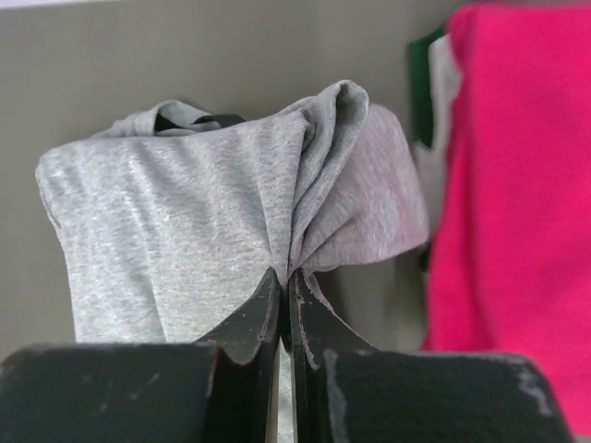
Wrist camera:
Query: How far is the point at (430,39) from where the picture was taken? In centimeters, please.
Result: Depth: 24.0 centimeters.
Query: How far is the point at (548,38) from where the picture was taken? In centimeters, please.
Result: Depth: 18.2 centimeters.
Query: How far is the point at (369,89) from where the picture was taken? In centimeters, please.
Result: Depth: 25.1 centimeters.
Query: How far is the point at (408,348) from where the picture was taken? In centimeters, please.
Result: Depth: 26.1 centimeters.
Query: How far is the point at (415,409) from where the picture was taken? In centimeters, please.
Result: Depth: 3.0 centimeters.
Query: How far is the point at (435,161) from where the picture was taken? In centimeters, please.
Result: Depth: 24.1 centimeters.
